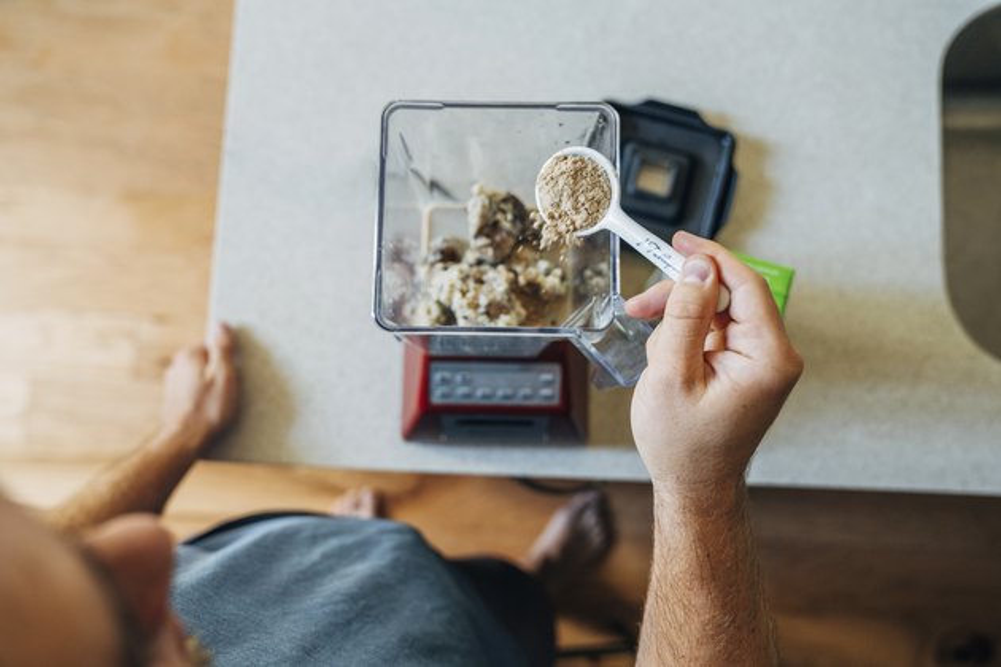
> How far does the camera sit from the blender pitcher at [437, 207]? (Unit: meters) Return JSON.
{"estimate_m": 0.854}
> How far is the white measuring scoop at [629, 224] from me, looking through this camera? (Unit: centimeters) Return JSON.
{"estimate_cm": 73.3}
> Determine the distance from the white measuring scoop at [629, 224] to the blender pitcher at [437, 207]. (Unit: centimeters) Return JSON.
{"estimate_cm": 18.0}
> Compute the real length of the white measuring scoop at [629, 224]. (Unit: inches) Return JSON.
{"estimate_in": 5.8}
